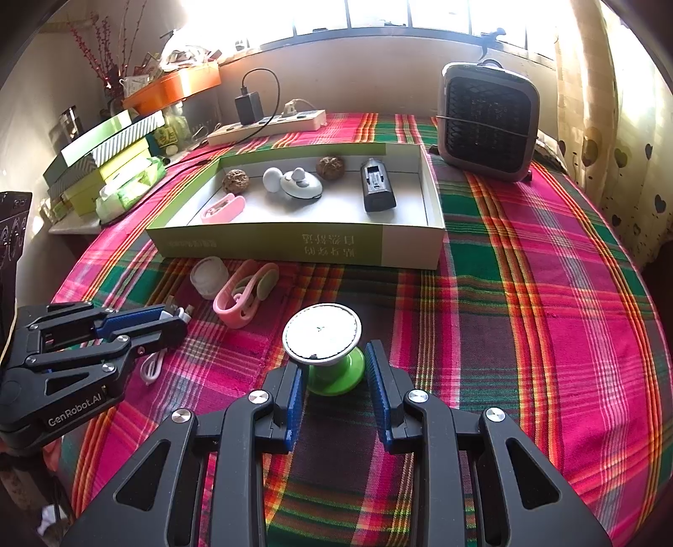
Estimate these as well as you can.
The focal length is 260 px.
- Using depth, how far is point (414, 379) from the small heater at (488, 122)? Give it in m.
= 0.26
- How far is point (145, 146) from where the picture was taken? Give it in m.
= 0.41
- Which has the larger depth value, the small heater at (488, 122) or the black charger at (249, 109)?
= black charger
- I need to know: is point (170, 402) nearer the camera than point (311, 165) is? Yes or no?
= Yes.
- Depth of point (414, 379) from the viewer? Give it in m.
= 0.12
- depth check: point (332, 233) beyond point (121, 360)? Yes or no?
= Yes.
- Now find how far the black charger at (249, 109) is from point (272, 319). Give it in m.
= 0.47
